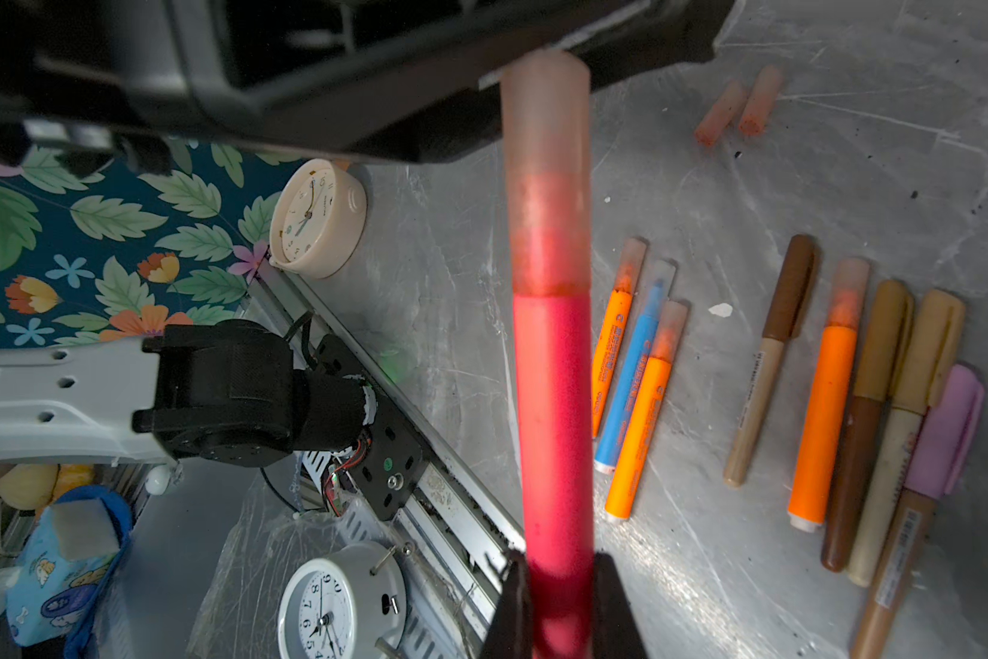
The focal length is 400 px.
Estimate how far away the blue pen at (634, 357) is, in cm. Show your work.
Real span ≈ 13.5 cm
Opposite edges: (600, 471), (664, 261)
Apparent span = √((664 − 600)² + (471 − 261)²) = 220 px
Depth = focal length × real span / apparent span = 400 × 13.5 / 220 = 24.5 cm
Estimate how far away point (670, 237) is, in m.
0.275
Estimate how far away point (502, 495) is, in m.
0.297
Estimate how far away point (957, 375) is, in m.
0.183
